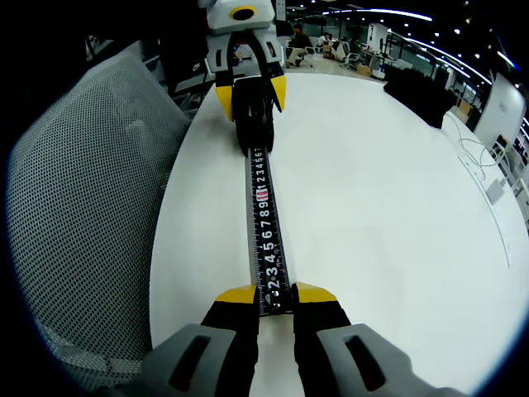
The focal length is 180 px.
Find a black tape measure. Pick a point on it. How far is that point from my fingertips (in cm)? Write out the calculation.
Where the fingertips would meet: at (276, 284), depth ≈ 12.5 cm
Black tape measure: at (273, 280), depth ≈ 11.8 cm
Forward = object depth − fingertip depth = 11.8 − 12.5 = -0.7 cm
Right of the fingertips ≈ -0.2 cm
Down from the fingertips ≈ -0.7 cm
Straight-line distance = √(forward² + right² + down²) = √((-0.7)² + (-0.2)² + (-0.7)²) = 1.0 cm
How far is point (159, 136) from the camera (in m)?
0.223
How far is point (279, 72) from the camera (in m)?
0.175
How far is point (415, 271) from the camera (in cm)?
11.7
